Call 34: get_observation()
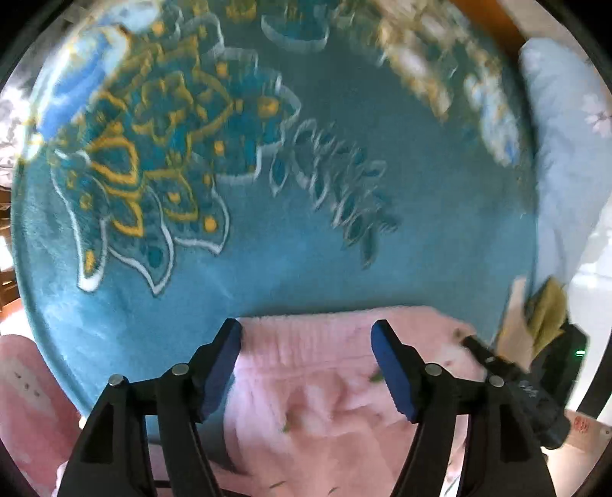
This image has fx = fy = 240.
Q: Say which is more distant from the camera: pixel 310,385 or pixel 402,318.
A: pixel 402,318
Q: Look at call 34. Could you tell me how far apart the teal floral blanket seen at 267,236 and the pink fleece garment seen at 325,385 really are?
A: 9.3 centimetres
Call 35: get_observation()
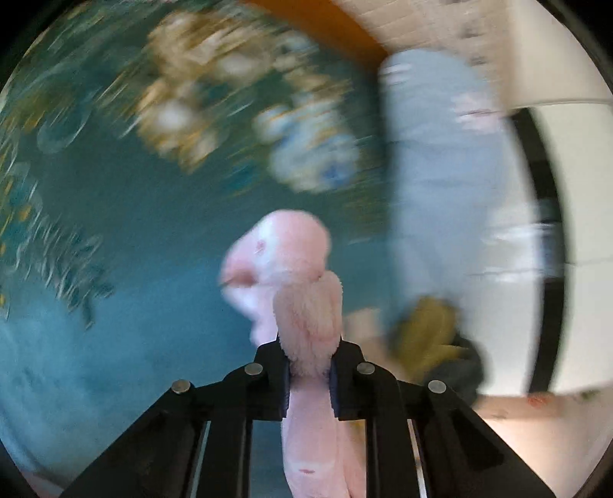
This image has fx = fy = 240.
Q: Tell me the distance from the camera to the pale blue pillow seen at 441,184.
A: 47.7 centimetres
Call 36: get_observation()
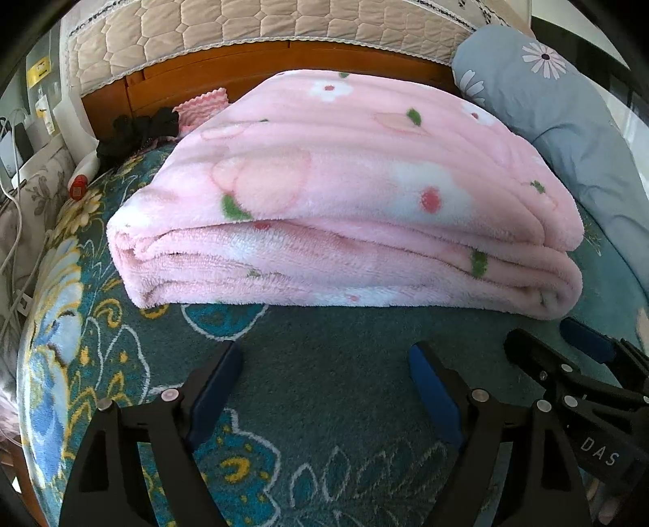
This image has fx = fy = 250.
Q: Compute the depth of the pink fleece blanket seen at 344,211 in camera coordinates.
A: 9.1 centimetres
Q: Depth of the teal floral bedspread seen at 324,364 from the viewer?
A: 10.1 centimetres
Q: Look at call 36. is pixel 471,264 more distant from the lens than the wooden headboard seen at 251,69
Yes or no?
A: no
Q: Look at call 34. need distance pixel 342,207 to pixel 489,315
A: 29.0 centimetres
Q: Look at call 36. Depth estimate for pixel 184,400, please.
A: 6.5 centimetres
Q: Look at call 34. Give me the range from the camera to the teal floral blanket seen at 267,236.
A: 12.9 centimetres
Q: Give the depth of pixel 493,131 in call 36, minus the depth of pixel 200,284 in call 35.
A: -7.8 centimetres
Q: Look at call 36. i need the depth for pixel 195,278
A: 11.0 centimetres
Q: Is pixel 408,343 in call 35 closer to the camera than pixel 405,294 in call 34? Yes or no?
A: no
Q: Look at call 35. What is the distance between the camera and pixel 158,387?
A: 17.1 centimetres
